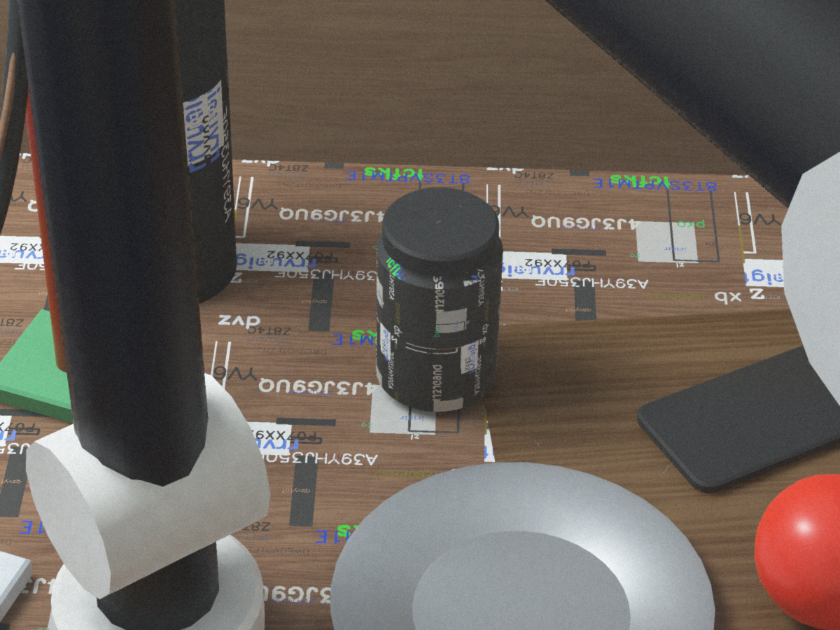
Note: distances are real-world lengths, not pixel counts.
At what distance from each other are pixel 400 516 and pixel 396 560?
31 mm

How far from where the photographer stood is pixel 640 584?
1212mm

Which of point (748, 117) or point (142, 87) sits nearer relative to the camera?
point (748, 117)

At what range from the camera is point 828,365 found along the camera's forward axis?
1.804 feet

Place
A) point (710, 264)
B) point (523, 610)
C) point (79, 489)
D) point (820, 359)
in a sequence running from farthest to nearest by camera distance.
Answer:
1. point (710, 264)
2. point (523, 610)
3. point (79, 489)
4. point (820, 359)

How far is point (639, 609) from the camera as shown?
120.0 cm

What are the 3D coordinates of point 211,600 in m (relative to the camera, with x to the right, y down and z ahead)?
(-0.108, 0.148, 1.156)

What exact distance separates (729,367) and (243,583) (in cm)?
35.4

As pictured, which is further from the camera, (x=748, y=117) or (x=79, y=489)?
(x=79, y=489)

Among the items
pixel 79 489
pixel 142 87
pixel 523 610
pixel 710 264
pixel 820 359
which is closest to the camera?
pixel 820 359

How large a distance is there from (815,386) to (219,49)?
16.00 inches

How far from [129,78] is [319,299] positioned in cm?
48.3

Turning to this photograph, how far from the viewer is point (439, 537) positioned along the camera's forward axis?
123.6cm

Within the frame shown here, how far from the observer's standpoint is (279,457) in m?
1.292

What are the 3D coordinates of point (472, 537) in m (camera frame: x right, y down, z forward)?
(0.029, 0.124, 1.240)

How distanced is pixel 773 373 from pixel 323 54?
55.8 cm

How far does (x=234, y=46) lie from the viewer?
5.743 ft

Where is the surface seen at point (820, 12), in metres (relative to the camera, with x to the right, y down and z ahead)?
(0.099, -0.075, 0.549)

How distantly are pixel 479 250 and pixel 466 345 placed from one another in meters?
0.065

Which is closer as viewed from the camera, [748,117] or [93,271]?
[748,117]

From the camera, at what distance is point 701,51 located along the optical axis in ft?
1.857

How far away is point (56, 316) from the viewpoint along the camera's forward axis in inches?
50.93

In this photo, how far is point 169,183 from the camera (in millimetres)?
975
